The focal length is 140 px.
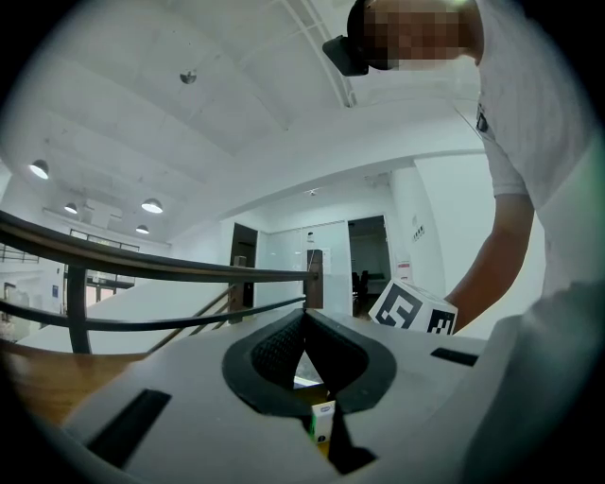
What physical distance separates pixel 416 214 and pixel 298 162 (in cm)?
227.3

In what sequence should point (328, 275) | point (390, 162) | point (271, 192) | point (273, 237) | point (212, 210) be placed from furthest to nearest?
point (273, 237) → point (328, 275) → point (212, 210) → point (271, 192) → point (390, 162)

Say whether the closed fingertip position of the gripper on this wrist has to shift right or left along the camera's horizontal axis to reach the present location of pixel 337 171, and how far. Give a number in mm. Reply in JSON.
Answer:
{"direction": "right", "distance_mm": 501}

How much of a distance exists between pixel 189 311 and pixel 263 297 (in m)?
2.68

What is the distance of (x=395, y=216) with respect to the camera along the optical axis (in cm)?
384.7

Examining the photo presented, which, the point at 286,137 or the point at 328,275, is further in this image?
the point at 328,275

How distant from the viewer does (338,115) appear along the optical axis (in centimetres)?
224.7

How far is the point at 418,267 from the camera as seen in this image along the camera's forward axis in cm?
216.7

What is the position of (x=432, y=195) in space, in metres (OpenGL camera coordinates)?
(1.624, 0.590, -1.401)

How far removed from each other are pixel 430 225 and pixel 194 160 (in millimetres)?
5886

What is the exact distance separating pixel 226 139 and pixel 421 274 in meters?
5.35

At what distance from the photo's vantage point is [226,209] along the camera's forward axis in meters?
3.23

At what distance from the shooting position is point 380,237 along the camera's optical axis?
4673mm

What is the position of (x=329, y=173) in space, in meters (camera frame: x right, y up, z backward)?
(0.400, 1.073, -2.098)

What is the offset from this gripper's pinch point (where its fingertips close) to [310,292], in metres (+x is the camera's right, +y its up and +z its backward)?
(0.083, -0.640, -1.772)

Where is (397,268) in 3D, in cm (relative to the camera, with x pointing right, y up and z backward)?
(207.3, -60.3, -281.5)

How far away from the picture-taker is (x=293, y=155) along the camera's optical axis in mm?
2533

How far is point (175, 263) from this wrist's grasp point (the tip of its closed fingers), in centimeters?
61.3

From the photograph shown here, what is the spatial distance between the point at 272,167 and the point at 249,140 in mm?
1531

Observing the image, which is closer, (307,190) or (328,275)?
(307,190)

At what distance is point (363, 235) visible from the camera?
4729 millimetres

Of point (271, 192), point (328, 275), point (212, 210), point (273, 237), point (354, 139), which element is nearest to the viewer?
point (354, 139)

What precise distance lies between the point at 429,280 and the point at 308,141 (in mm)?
3144

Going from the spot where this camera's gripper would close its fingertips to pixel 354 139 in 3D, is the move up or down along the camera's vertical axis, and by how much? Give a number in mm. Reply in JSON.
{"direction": "up", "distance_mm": 1754}

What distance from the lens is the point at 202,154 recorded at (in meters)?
3.35

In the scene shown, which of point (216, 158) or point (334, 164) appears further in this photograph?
point (216, 158)

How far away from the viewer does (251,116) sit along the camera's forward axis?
2.57 metres
